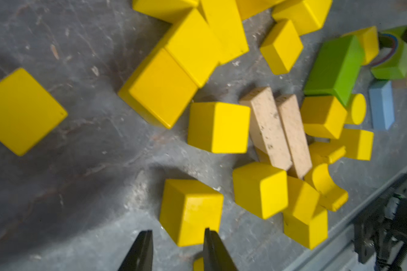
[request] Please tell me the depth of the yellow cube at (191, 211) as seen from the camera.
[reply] Approx. 11.9 centimeters
